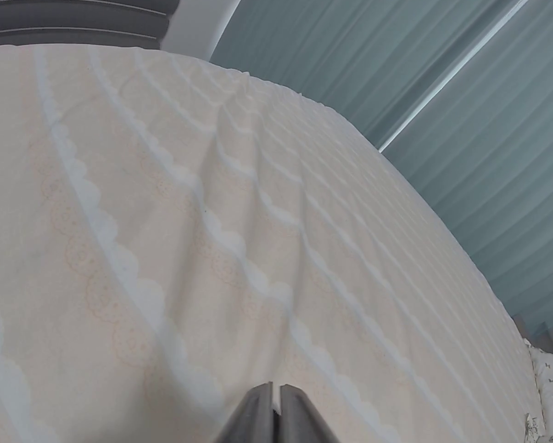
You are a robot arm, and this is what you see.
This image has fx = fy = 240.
| distance camera to point (176, 136) | 23.3 cm |
| distance camera to point (142, 242) | 13.1 cm |
| distance camera to point (372, 110) | 132.8 cm |
| distance camera to point (455, 220) | 120.4 cm |
| distance camera to point (241, 216) | 19.4 cm |
| distance camera to point (405, 69) | 116.3 cm |
